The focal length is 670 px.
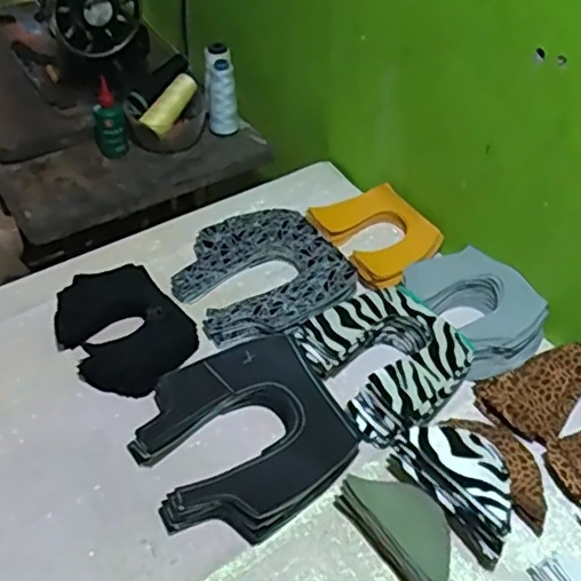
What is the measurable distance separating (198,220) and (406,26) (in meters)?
0.341

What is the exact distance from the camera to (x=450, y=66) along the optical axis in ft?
2.378

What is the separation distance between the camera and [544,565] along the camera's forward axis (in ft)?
1.884

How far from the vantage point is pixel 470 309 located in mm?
771

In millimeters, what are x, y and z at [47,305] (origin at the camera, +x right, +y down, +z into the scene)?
(-274, 17, 756)

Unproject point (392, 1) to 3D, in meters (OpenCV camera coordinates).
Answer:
(0.115, -0.325, 0.753)

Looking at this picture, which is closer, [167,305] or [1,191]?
[167,305]

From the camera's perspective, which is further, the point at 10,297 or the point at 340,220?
the point at 340,220

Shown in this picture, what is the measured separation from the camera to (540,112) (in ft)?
2.111

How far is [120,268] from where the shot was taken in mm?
785

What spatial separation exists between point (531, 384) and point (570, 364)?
0.050 metres

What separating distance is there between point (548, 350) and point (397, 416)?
20.4cm

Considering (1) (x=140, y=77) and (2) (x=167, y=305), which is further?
(1) (x=140, y=77)

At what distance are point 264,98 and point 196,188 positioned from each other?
7.28 inches

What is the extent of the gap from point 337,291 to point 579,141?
0.958ft

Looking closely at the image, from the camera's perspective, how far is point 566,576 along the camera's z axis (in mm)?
566

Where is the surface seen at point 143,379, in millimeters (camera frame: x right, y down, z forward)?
(-153, 92, 704)

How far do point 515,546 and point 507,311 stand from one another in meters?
0.258

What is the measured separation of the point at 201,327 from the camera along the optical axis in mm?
746

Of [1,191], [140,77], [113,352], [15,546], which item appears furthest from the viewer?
[140,77]

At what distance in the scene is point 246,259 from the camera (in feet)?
2.692

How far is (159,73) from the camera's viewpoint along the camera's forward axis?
3.257ft

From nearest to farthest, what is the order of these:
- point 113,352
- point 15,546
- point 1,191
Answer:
point 15,546 → point 113,352 → point 1,191
